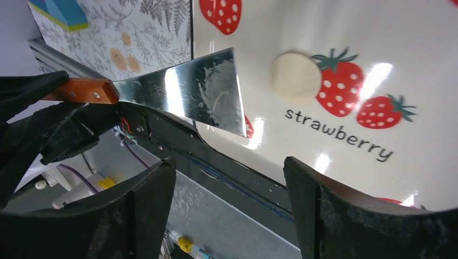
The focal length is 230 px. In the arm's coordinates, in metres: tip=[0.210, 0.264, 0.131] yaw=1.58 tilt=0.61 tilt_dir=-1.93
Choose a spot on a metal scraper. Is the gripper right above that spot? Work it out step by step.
Metal scraper: pixel (191, 90)
Going straight down, the gripper lands at: (299, 85)
Gap right in the image ≈ -0.053 m
Gap up in the image ≈ 0.022 m (as if seen from straight overhead; perspective puts the point's pixel below the landing spot)
Image right, in the arm's axes = (cos(yaw), sin(yaw)) = (cos(1.58), sin(1.58)) = (-0.009, 1.000)
Image up, in the arm's axes = (-sin(yaw), cos(yaw)) = (-1.000, -0.009)
Move = gap right × image right + gap up × image up = -0.053 × (-0.009, 1.000) + 0.022 × (-1.000, -0.009) = (-0.022, -0.053) m
Goal = tip + move = (0.210, 0.264) + (-0.022, -0.053) = (0.188, 0.211) m
Distance to move = √((-0.022)² + (-0.053)²) = 0.057 m
Lined up (within 0.02 m)? 0.057 ≥ 0.02, so no
